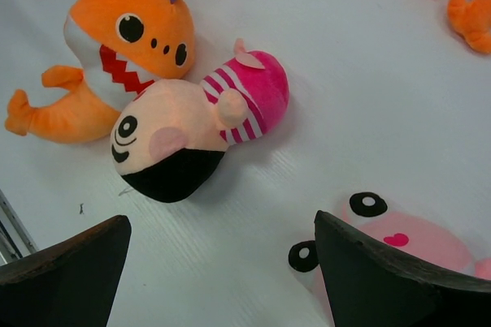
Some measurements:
Moving straight along its axis, the tool tip reaches the level of the orange toy at (130, 30) after 7.5 inches.
To bring the tool in line with the orange toy at (130, 30), nudge it left.
